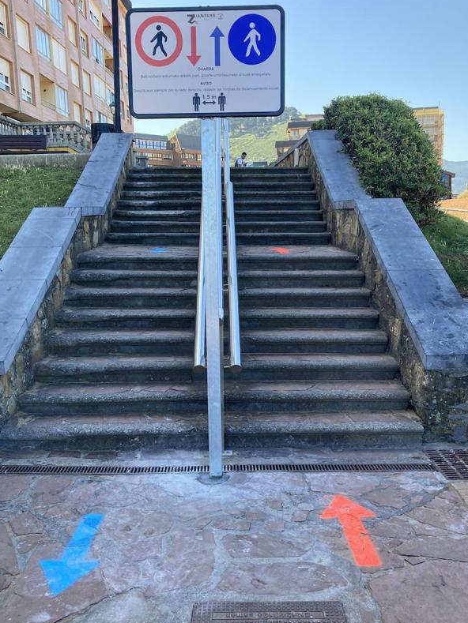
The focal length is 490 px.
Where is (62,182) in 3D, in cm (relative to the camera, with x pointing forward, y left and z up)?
(840, 296, 224)

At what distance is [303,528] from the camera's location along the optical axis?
2825mm

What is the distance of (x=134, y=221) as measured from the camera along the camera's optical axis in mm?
6989

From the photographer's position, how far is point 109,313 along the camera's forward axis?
4.98m

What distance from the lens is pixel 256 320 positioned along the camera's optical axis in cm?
501

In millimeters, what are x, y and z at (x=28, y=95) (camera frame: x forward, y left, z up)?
(29198, 12329, 12971)

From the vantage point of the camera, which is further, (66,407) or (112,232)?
(112,232)

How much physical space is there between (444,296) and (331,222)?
8.47 feet

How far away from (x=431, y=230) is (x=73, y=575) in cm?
711

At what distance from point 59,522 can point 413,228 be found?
170 inches

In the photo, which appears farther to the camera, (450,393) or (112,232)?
(112,232)

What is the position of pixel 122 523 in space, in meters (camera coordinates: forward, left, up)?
(2.88, 0.66, -1.26)

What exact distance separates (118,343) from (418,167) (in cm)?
440

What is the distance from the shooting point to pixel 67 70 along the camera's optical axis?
3480 cm

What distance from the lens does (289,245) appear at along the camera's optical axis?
670cm

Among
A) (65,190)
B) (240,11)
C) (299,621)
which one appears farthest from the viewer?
(65,190)

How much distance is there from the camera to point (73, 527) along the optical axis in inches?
112

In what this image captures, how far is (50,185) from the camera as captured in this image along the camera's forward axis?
26.9 ft

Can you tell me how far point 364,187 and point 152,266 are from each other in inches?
116

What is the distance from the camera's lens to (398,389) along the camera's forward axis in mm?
4212

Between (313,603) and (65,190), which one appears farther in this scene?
(65,190)

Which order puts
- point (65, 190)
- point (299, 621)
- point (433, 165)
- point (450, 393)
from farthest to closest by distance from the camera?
point (65, 190)
point (433, 165)
point (450, 393)
point (299, 621)

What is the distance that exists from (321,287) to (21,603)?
4163mm
